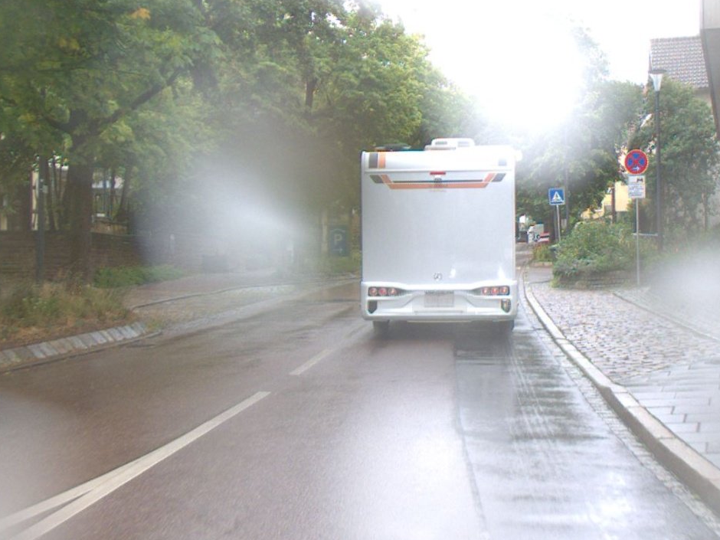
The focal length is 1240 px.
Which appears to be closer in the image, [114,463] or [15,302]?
[114,463]

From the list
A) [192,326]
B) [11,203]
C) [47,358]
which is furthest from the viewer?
[11,203]

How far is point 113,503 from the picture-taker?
6998 mm

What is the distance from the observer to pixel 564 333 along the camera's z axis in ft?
58.4

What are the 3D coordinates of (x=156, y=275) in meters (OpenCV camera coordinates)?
(-6.14, 0.14, 37.87)

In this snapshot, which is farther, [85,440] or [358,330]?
[358,330]

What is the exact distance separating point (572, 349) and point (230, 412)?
6130mm

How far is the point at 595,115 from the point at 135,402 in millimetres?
48674

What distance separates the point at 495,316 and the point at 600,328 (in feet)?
5.43

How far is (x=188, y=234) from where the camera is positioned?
44726mm

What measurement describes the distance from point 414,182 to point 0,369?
6.06m

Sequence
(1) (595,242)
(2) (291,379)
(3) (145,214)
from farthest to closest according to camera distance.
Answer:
(3) (145,214) → (1) (595,242) → (2) (291,379)

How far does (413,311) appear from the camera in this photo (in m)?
17.2

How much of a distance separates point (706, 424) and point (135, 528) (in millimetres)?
4493

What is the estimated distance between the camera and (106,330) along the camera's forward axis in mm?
17865

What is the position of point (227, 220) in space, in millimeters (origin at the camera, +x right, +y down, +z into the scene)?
(-5629, -2033, 53018)

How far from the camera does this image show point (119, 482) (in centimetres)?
748

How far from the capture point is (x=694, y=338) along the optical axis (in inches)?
607

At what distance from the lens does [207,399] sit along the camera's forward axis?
11.2 meters

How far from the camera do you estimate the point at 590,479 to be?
25.3 feet

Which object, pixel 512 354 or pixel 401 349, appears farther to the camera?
pixel 512 354

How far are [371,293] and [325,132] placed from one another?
2796cm

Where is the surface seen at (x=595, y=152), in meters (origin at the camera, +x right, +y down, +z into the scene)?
(11.37, -5.40, 59.05)
